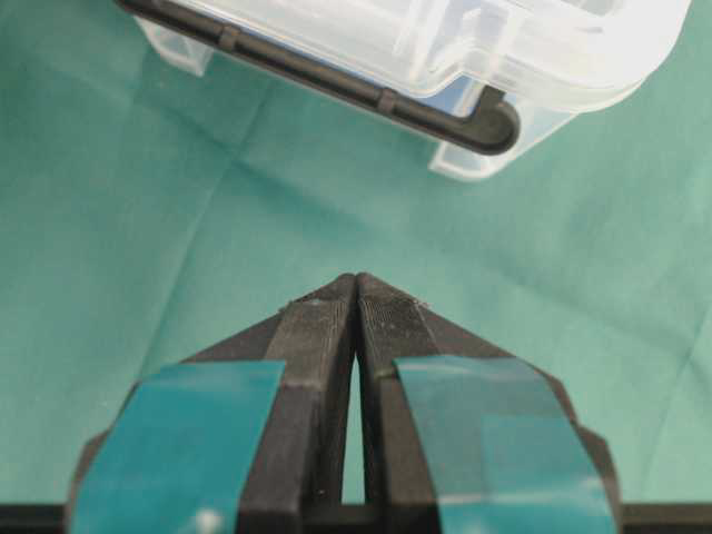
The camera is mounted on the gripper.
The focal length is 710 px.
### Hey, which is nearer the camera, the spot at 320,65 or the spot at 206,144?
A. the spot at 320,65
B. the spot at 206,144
A

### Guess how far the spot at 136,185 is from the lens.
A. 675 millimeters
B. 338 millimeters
B

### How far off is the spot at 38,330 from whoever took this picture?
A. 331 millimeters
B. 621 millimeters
A

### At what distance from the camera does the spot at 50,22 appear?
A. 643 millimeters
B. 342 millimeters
B

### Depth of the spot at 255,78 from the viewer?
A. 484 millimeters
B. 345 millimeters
B

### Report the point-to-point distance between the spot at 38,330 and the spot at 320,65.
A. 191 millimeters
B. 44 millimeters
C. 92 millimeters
A

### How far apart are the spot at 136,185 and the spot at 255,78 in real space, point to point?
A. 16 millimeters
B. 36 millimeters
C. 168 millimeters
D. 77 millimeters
D

